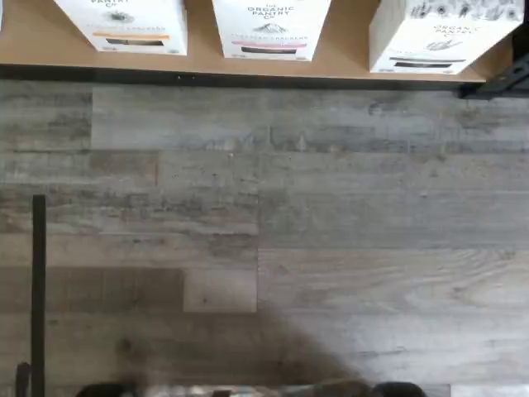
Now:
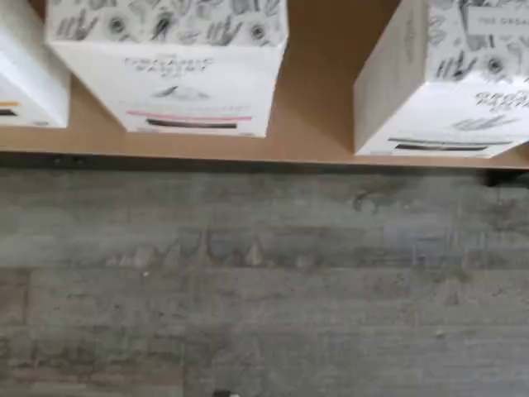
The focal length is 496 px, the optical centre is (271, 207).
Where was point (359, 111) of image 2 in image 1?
[373, 42]
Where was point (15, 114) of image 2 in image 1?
[163, 44]
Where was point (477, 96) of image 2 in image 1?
[434, 27]
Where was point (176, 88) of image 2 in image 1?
[269, 24]
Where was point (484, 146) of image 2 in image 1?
[450, 63]
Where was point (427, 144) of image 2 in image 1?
[414, 61]
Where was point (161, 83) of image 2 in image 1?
[262, 22]
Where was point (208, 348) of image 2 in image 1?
[272, 202]
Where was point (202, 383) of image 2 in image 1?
[269, 223]
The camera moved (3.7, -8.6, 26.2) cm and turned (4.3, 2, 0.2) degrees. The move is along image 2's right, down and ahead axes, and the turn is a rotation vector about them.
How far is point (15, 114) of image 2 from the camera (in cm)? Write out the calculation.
Same point in image 1: (163, 44)
Lens distortion: small
Without the rotation = (163, 44) rotated by (-4.3, -2, -0.2) degrees = (147, 84)
Parallax in x = 147 − 15 = 132 px
Pixels from centre = 147 − 271 = -124 px
Depth = (focal length × move right − pixels from centre × move ahead) / parallax = (496 × 3.7 − (-124) × 26.2) / 132 = (1835.2 − (-3248.8)) / 132 = 5084 / 132 = 38.5 cm
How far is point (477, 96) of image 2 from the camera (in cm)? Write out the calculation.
Same point in image 1: (434, 27)
Lens distortion: small
Without the rotation = (434, 27) rotated by (-4.3, -2, -0.2) degrees = (411, 69)
Parallax in x = 411 − 477 = -66 px
Pixels from centre = 411 − 271 = 140 px
Depth = (focal length × move right − pixels from centre × move ahead) / parallax = (496 × 3.7 − 140 × 26.2) / (-66) = (1835.2 − 3668) / (-66) = -1832.8 / (-66) = 27.8 cm
